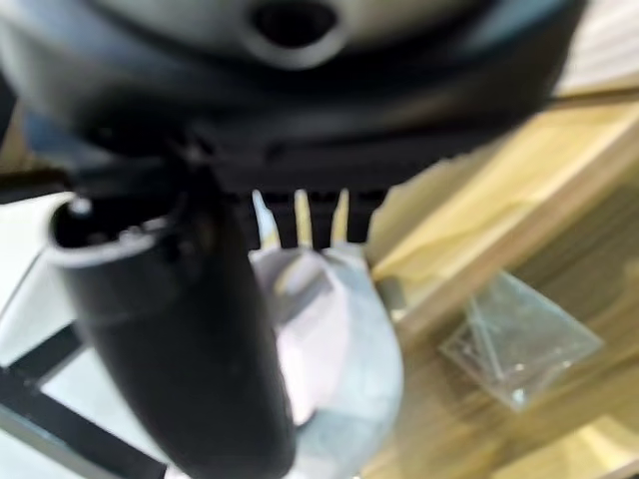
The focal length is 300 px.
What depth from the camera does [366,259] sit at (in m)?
0.230

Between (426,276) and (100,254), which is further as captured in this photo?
(426,276)

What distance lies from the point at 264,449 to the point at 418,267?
0.116 meters

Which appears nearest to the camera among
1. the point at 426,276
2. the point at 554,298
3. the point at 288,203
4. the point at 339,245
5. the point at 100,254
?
the point at 100,254

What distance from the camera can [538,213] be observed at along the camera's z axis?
119 millimetres

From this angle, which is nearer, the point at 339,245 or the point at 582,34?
the point at 582,34

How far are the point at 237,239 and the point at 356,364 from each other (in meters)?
0.082

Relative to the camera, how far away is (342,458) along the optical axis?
0.114 metres

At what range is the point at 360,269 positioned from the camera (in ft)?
0.581

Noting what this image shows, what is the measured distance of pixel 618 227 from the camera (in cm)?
24.1

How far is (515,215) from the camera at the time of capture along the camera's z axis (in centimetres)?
12.5

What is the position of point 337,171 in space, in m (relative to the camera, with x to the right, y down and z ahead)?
(0.004, -0.015, 0.060)

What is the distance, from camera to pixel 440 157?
0.058 m

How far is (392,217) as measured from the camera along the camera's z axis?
247 mm

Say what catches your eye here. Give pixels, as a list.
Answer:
- small clear bag (520, 350)

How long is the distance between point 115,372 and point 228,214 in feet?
0.127

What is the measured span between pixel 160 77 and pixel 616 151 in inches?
5.59

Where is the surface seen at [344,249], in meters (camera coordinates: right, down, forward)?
(0.017, 0.001, 0.187)
